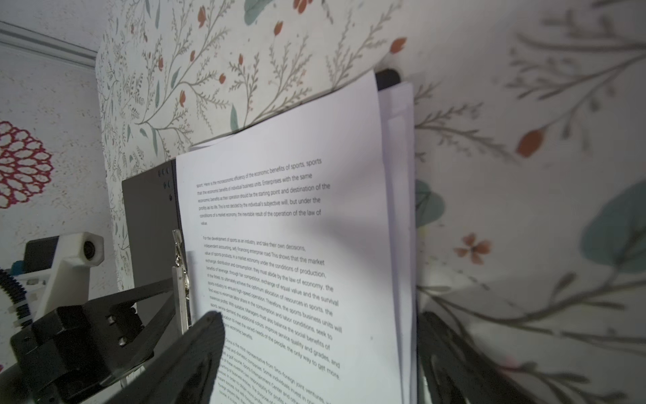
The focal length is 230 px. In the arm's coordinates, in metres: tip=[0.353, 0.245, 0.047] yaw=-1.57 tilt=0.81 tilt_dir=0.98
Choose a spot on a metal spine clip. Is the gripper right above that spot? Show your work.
Metal spine clip: pixel (180, 274)
Spot straight below the gripper: (349, 302)
Gap right in the image ≈ -0.200 m
Gap up in the image ≈ -0.032 m, ignoring height (the point only appears above the landing spot because of the viewpoint)
Image right, in the arm's axes = (cos(yaw), sin(yaw)) = (cos(-1.57), sin(-1.57)) = (0.001, -1.000)
Image up, in the arm's axes = (-sin(yaw), cos(yaw)) = (1.000, 0.001)
Move = gap right * image right + gap up * image up = -0.200 * (0.001, -1.000) + (-0.032) * (1.000, 0.001) = (-0.032, 0.200) m
Target = tip + move = (0.353, 0.245) + (-0.032, 0.200) = (0.321, 0.445) m
Length of the move = sqrt((-0.032)^2 + 0.200^2) = 0.203 m
Lined up (within 0.02 m)? 0.203 >= 0.02, so no
